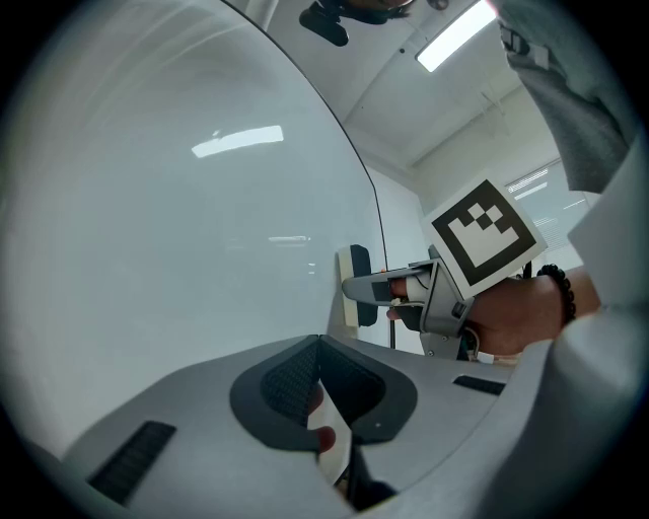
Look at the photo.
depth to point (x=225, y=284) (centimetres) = 8.1
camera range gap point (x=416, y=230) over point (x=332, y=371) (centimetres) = 165.1
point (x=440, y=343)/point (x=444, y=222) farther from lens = point (x=440, y=343)
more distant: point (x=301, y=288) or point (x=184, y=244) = point (x=301, y=288)
